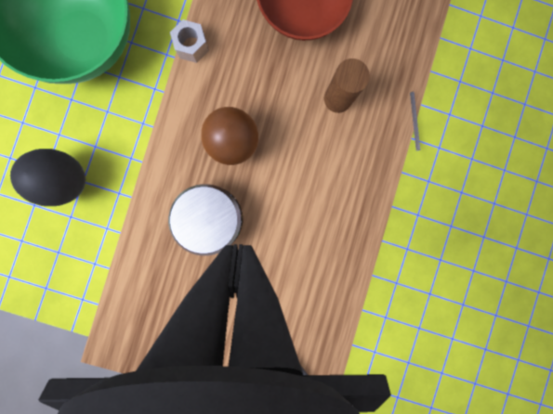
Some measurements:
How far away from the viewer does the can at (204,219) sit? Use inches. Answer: 12.7 in
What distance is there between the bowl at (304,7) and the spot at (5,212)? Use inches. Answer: 18.2 in
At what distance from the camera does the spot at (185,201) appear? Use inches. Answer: 12.7 in
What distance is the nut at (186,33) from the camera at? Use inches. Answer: 13.8 in
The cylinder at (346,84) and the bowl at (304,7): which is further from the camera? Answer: the bowl
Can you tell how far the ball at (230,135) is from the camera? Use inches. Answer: 11.6 in
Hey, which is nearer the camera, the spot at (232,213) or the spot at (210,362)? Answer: the spot at (210,362)
